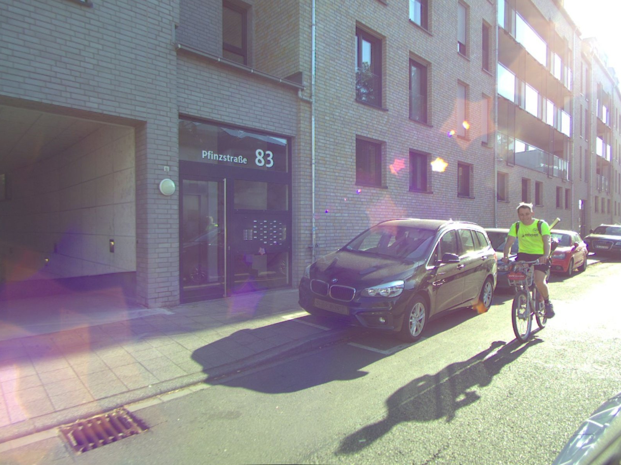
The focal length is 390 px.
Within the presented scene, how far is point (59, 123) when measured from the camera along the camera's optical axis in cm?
780

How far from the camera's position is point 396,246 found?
7286 mm

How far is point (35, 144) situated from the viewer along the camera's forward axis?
976 centimetres

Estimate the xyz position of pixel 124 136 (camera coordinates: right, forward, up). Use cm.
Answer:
(-342, 689, 171)

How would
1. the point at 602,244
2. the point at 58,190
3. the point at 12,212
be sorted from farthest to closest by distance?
the point at 602,244 > the point at 12,212 > the point at 58,190

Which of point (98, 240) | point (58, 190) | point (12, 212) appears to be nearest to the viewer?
point (98, 240)

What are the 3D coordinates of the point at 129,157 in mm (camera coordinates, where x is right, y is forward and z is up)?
(-3278, 6760, 1311)

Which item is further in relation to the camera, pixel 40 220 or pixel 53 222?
pixel 40 220

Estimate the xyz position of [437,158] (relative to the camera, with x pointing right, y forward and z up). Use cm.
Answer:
(423, 1313, 240)

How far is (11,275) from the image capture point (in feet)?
45.9

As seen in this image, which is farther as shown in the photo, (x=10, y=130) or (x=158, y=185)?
(x=10, y=130)

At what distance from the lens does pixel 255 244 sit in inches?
317

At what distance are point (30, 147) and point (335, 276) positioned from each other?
31.7ft

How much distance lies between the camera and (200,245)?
9.16m

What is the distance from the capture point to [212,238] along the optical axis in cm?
920

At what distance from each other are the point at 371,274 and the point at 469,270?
86.4 inches

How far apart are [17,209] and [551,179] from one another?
84.9 ft

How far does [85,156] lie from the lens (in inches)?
342

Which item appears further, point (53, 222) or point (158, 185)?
point (53, 222)

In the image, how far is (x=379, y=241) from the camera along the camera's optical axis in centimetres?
740

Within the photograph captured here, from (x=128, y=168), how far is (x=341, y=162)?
4.98m

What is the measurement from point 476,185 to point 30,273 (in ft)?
54.2

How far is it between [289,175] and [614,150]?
39.2 m
